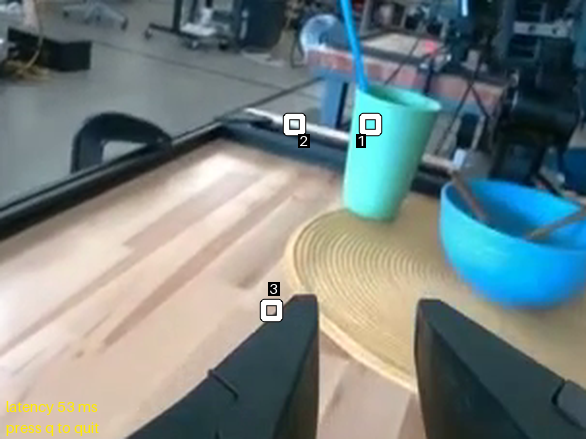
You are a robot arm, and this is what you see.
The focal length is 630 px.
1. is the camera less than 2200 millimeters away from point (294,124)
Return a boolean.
True
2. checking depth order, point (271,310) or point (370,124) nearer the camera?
Should be point (271,310).
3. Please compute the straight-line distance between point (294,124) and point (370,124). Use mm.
~298 millimeters
